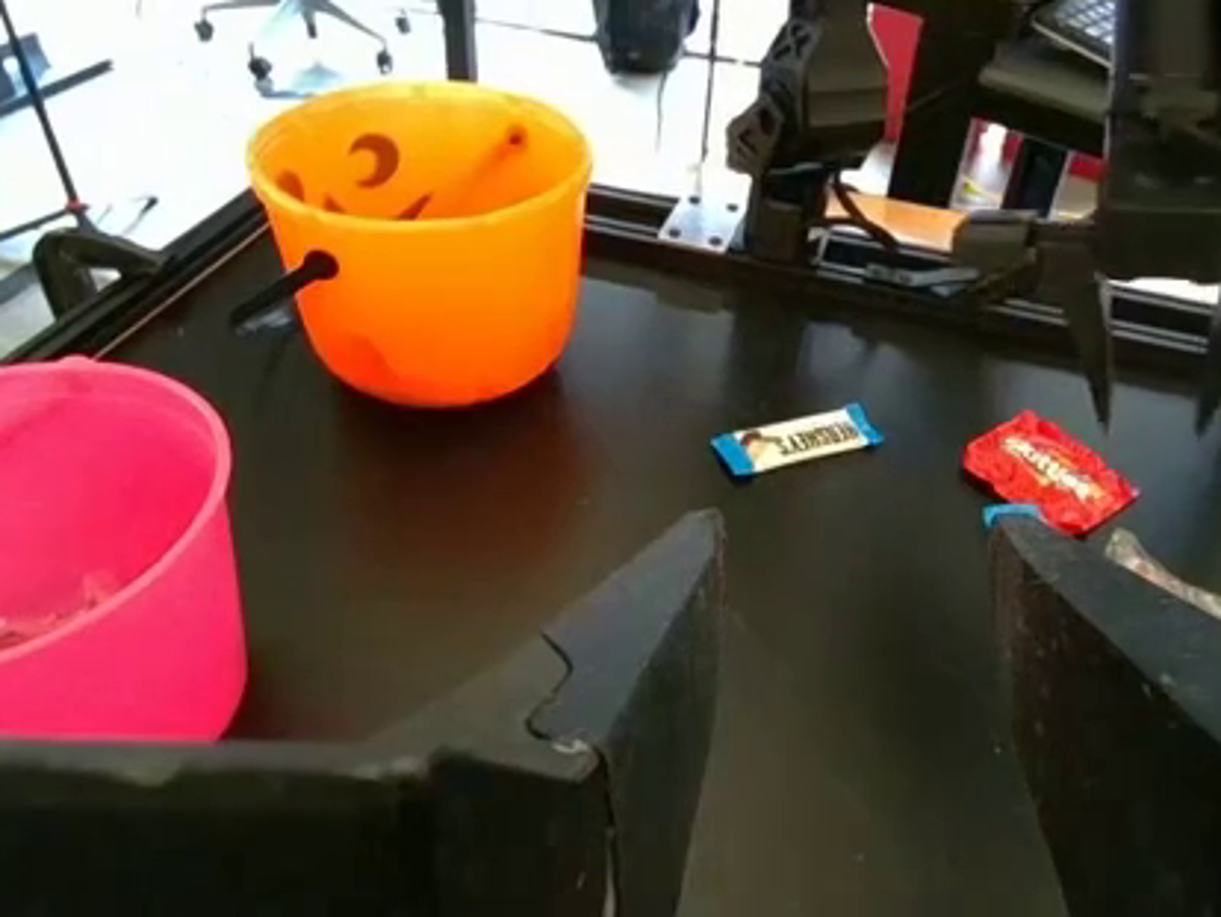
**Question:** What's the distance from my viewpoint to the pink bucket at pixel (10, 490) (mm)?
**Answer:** That's 374 millimeters.

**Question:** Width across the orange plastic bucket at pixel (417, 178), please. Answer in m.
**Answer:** My estimate is 0.145 meters.

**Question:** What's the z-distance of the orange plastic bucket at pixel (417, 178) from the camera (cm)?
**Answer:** Approximately 58.3 centimeters.

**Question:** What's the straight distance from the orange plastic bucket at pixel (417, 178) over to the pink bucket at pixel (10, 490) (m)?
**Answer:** Around 0.285 meters, point to point.

